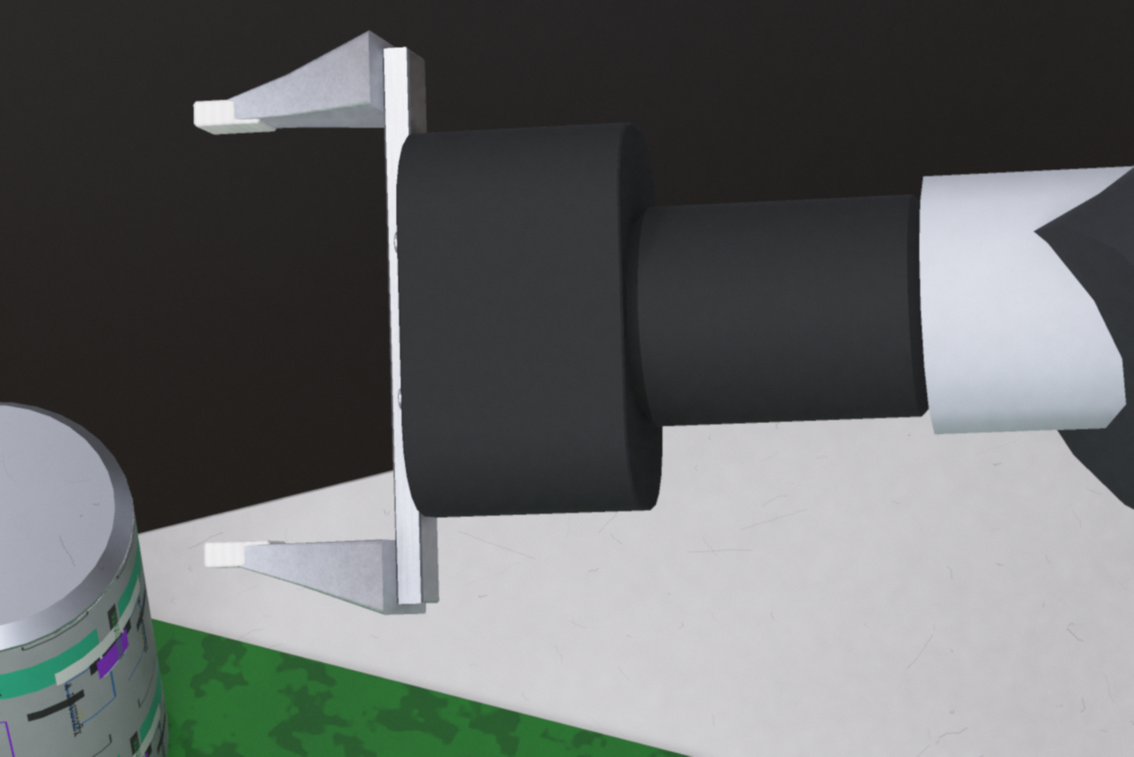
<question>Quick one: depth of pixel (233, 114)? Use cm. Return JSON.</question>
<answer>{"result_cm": 82.5}</answer>
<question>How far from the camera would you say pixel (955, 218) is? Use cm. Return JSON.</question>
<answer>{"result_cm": 78.1}</answer>
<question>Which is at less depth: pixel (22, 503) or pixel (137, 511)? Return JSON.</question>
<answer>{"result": "pixel (22, 503)"}</answer>
